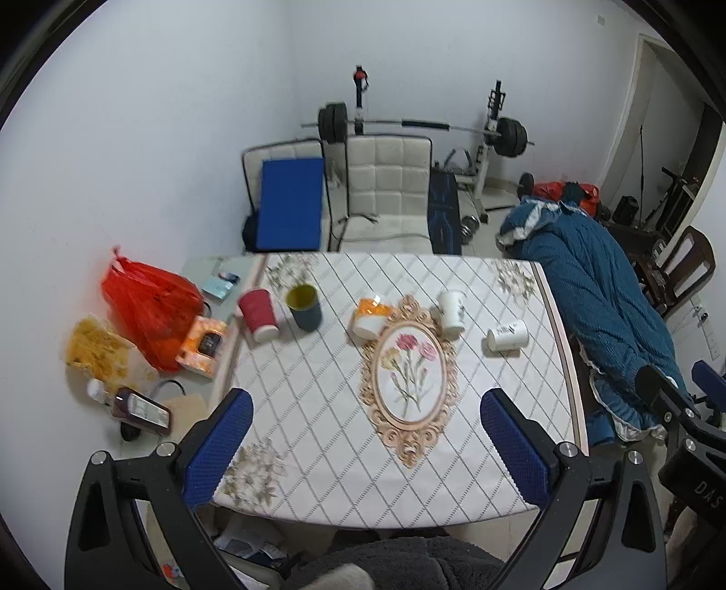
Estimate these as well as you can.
[request] Measured side to side, is the dark teal cup located at (303,304) larger than 5 centimetres? True or false?
[reply] true
[request] Quick one: depth of the red plastic bag located at (157,306)? Roughly is fine.
[reply] about 54 centimetres
[request] Do you think the blue quilt located at (583,240) or the red paper cup located at (255,304) is closer to the camera?
[reply] the red paper cup
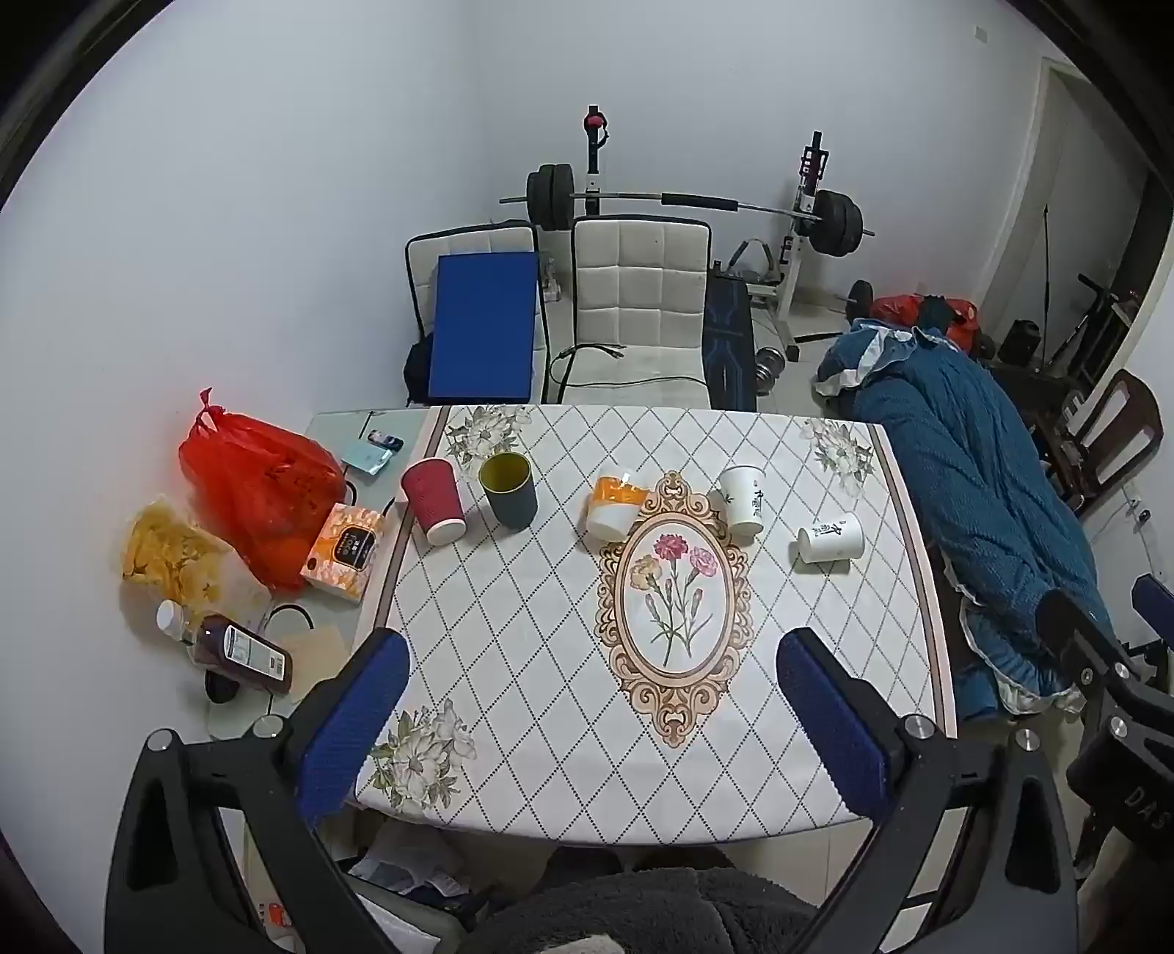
[request] Measured side to side, is the orange-and-white cup located at (621,492) larger than 3.5 centimetres? True or false?
[reply] true
[request] Quick one: depth of the red plastic bag located at (266,485)? Roughly is fine.
[reply] about 56 centimetres
[request] Do you think the red paper cup located at (430,481) or the blue quilt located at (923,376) is closer to the camera?
[reply] the red paper cup
